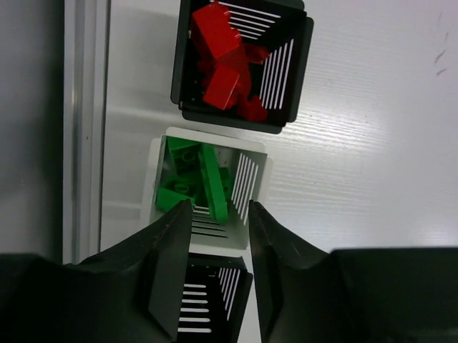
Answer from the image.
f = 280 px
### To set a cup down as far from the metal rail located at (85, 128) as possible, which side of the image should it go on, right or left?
right

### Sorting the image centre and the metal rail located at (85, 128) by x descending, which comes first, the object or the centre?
the centre

